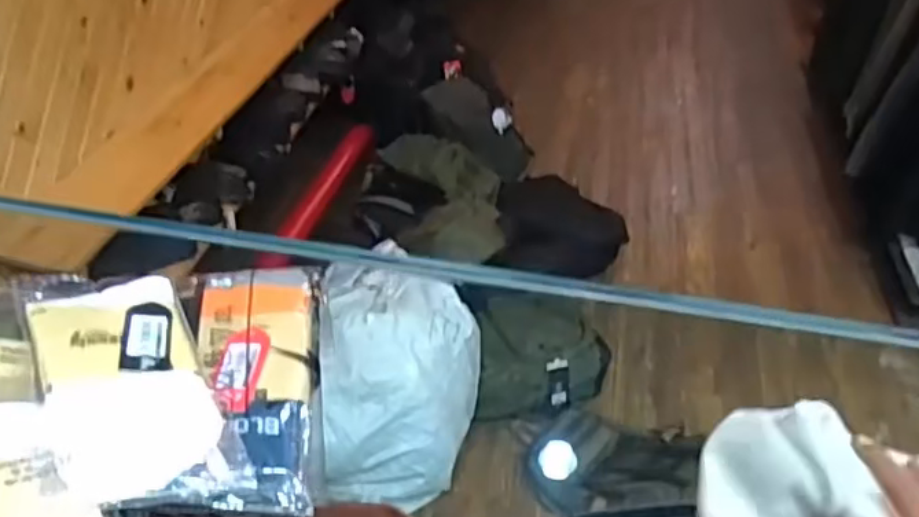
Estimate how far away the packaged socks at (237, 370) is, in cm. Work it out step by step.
Endpoints: (219, 274), (219, 510)
Actual span ≈ 14.6 cm
Span in the image = 510 - 274 = 236 px
Focal length ≈ 800 px
Distance = focal length * actual span / span in the image = 800 * 14.6 / 236 = 49.5 cm
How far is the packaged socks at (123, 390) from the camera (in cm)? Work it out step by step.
Endpoints: (102, 289), (148, 496)
Actual span ≈ 12.1 cm
Span in the image = sqrt((148 - 102)^2 + (496 - 289)^2) = 212 px
Distance = focal length * actual span / span in the image = 800 * 12.1 / 212 = 45.7 cm
